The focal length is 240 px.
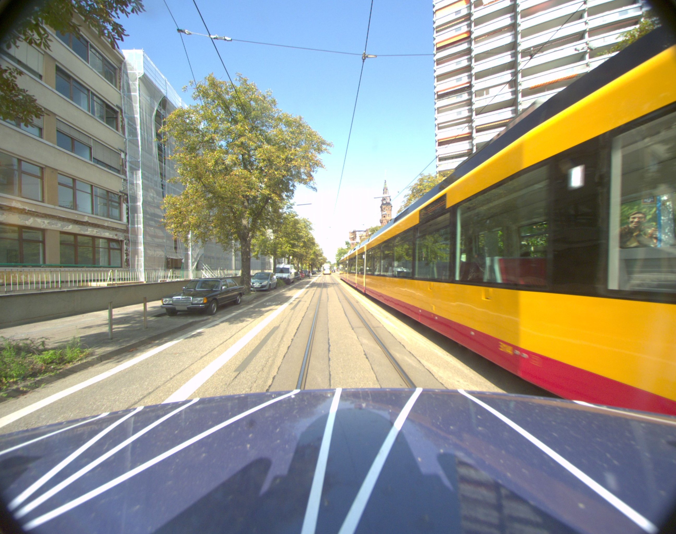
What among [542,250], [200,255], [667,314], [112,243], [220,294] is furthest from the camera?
[200,255]

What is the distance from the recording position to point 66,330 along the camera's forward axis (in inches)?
283

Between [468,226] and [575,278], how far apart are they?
205 cm

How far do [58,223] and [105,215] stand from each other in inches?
238

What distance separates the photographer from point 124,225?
2161 centimetres

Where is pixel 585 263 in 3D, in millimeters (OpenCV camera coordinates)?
(4162, -110, 4008)

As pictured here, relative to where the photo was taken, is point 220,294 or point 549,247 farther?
point 220,294

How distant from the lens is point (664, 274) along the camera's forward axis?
6.18 ft

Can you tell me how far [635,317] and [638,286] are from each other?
278mm

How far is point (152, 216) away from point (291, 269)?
47.6 feet

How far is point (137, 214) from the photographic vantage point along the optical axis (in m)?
21.6

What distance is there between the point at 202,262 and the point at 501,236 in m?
32.9

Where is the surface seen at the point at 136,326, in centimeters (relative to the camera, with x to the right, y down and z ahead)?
(-656, 184, 766)

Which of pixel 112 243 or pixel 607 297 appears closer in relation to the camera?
pixel 607 297

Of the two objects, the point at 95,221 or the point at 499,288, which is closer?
the point at 499,288

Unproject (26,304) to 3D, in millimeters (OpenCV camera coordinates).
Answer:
(-9678, 1066, 7335)

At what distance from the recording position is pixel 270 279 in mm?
19723

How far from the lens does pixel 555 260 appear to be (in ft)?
15.4

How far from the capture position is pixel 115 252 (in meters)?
21.8

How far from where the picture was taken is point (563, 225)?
465 cm

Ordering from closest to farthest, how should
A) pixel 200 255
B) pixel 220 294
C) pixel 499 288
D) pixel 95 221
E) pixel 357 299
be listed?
pixel 499 288 → pixel 220 294 → pixel 357 299 → pixel 95 221 → pixel 200 255

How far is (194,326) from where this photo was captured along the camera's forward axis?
7912 millimetres

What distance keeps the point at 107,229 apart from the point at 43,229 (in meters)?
4.70
